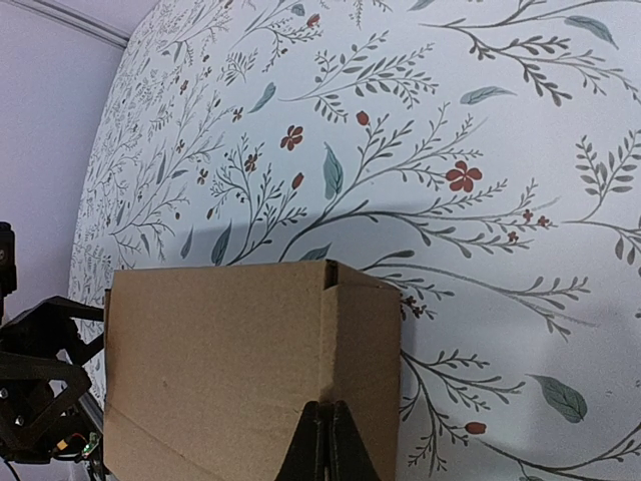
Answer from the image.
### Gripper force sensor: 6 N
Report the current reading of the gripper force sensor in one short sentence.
The gripper force sensor reads 6 N.

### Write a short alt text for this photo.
Cardboard box on a floral-patterned surface

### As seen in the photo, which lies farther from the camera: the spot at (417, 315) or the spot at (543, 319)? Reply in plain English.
The spot at (417, 315) lies farther out.

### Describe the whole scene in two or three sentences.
A plain brown cardboard box sits on a white surface decorated with grey-green leafy branches and small red flowers. Black gripper parts are visible at the left edge and at the bottom of the view. A plain pale surface shows in the upper left corner.

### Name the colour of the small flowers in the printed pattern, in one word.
Red

